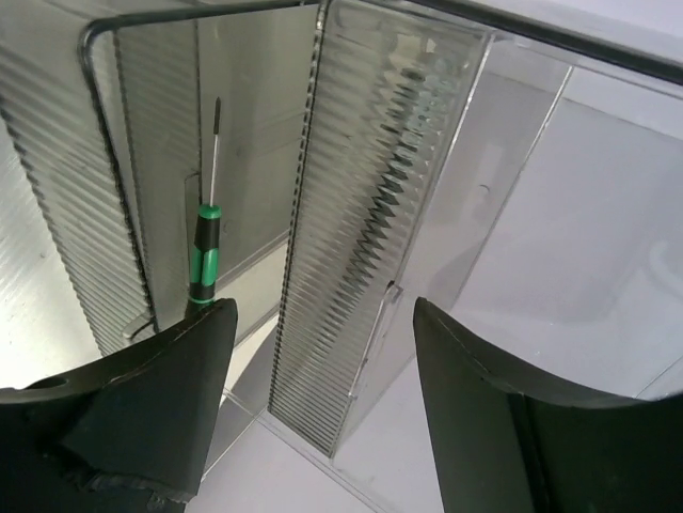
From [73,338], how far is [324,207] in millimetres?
186

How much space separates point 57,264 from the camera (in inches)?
8.38

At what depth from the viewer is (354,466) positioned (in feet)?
1.56

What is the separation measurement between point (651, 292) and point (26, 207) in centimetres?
53.7

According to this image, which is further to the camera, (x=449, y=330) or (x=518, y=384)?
(x=449, y=330)

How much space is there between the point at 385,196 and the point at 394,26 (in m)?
0.05

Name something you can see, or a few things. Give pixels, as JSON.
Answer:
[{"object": "green-and-black handle", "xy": [205, 258]}]

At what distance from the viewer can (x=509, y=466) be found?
2.62 inches

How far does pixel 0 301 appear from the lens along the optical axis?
7.74 inches

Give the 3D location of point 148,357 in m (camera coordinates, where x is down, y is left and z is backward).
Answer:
(0.021, 0.042, -0.090)

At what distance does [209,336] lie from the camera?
121 mm

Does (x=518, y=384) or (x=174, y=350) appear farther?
(x=174, y=350)

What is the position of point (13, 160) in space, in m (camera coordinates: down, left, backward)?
(-0.042, 0.137, -0.172)

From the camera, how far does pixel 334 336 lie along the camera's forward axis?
7.69 inches

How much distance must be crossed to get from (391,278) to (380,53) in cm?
7.9

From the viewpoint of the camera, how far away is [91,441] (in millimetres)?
65

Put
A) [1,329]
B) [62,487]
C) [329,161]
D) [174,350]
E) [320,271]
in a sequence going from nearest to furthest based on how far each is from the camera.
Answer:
[62,487] < [174,350] < [329,161] < [320,271] < [1,329]

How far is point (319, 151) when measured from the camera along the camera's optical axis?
148mm
